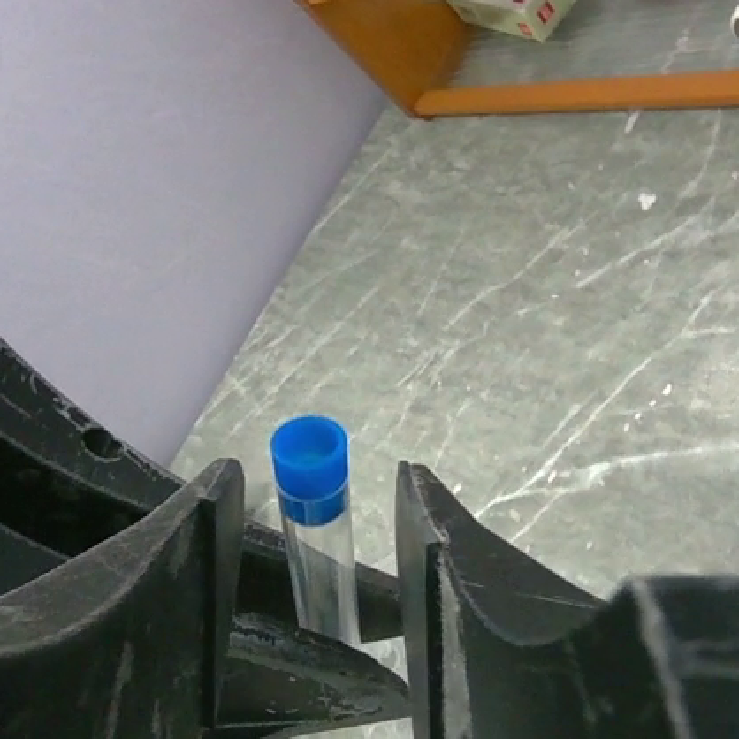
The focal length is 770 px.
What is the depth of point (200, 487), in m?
0.13
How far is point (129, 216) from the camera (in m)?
0.65
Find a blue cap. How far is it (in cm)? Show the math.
Location: (306, 442)
Endpoints: (309, 416), (309, 524)
Apparent size = 524 - 416 = 108 px
Real size: about 1.8 cm
Depth = focal length * real size / apparent size = 770 * 1.8 / 108 = 12.8 cm
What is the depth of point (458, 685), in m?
0.07
